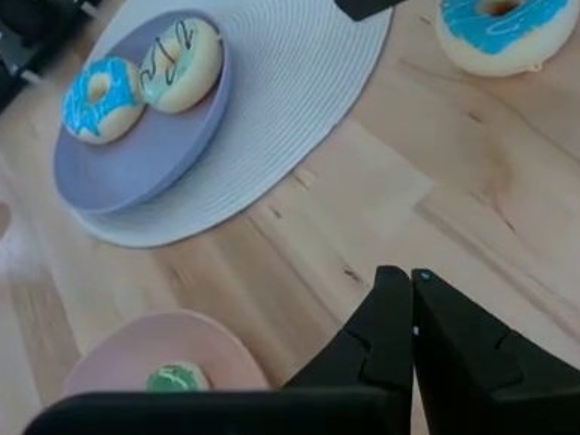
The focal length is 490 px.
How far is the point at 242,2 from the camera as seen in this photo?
0.452 meters

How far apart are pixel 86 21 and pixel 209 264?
424mm

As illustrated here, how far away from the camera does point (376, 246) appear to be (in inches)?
11.06

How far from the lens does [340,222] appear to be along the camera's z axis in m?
0.302

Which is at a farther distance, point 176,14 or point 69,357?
point 176,14

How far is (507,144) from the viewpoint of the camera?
0.844 ft

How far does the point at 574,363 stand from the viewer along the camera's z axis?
20.2 centimetres

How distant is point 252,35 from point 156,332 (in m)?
0.254

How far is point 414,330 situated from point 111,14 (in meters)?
0.614

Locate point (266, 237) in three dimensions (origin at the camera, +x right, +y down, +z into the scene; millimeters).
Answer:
(-15, 13, 331)

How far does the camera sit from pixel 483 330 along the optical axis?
71 mm

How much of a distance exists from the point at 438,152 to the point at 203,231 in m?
0.180

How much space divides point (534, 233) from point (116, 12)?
53.8cm

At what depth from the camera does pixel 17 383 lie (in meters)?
0.420

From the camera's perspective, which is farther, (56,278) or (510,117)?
(56,278)

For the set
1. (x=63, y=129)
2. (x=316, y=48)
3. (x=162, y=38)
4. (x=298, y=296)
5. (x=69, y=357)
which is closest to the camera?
(x=298, y=296)

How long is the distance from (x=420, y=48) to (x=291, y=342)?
208 millimetres

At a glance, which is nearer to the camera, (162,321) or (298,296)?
(298,296)

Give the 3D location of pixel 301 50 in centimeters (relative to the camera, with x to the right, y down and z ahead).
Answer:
(1.0, -13.1, 38.0)

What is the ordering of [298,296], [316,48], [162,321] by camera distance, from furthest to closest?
[316,48] → [162,321] → [298,296]

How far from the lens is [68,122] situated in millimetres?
464

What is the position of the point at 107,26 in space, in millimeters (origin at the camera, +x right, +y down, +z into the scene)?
(-206, -219, 586)

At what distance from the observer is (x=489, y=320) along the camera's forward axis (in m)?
0.075
